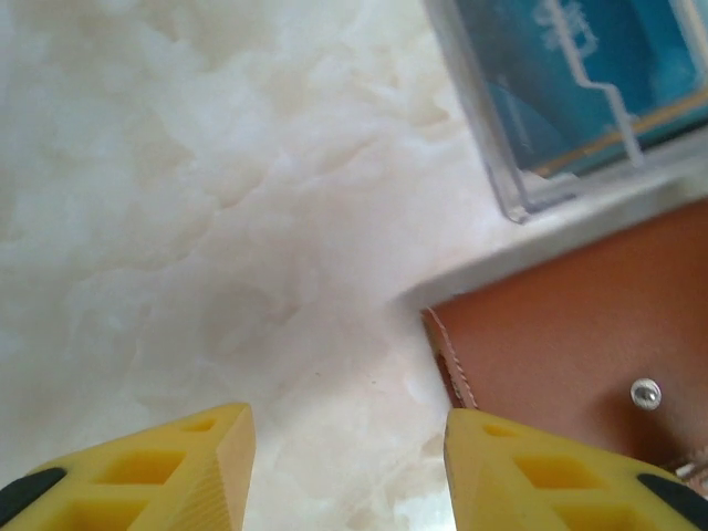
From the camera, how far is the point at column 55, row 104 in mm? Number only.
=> 155
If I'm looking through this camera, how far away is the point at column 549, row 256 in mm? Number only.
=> 154
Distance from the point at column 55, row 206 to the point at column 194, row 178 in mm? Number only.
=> 51
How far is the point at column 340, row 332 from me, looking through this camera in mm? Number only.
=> 152
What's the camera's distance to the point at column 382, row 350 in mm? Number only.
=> 152
